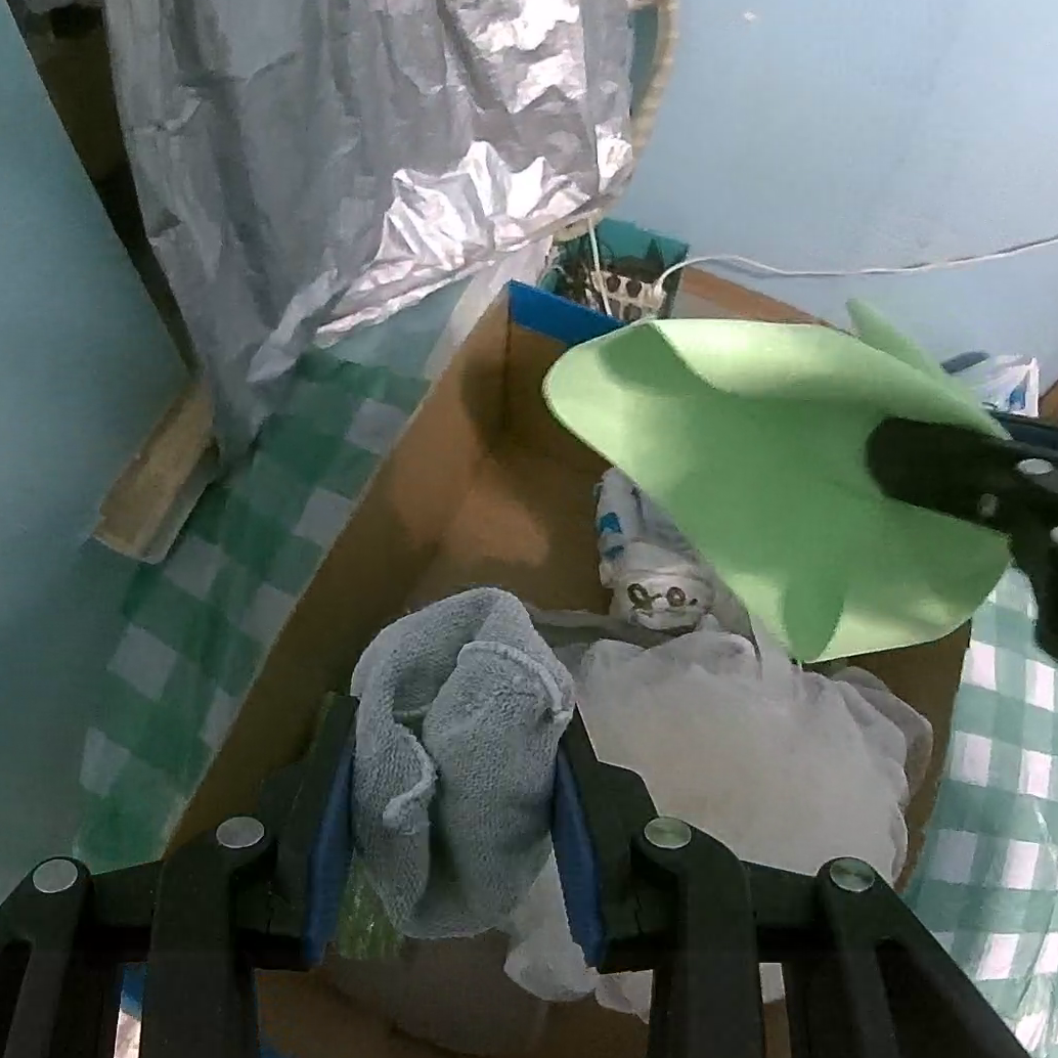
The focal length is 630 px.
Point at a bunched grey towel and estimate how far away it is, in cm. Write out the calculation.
Position in the image: (453, 763)
Opposite edges: (352, 764), (556, 764)
Size in the image = 556 − 352 = 204 px
Real size ≈ 3.3 cm
Depth = focal length × real size ÷ size in the image = 630 × 3.3 ÷ 204 = 10.2 cm
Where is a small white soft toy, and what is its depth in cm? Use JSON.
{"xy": [658, 579], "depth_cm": 22.0}
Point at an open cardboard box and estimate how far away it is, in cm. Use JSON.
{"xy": [443, 436], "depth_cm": 24.5}
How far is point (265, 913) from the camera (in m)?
0.064
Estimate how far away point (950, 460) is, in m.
0.095
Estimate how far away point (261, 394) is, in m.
0.314
